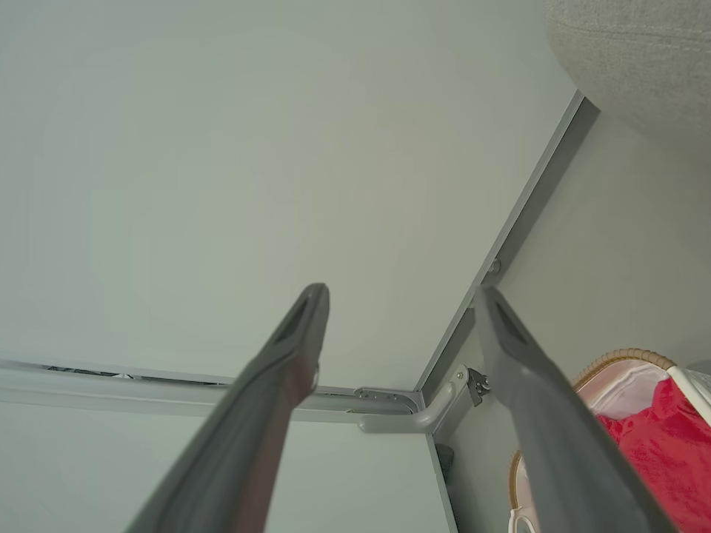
Going by depth from the camera, is pixel (512, 360) the nearer one relative to pixel (355, 442)?
(A) No (B) Yes
B
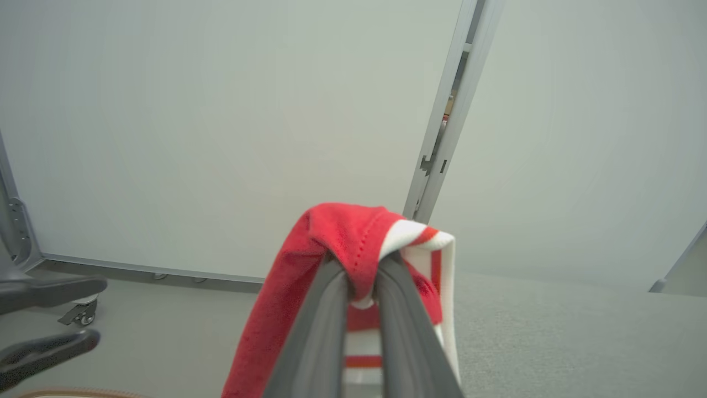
Going by depth from the camera, is pixel (169, 25) the nearer one relative to pixel (77, 180)?
(A) Yes (B) No
A
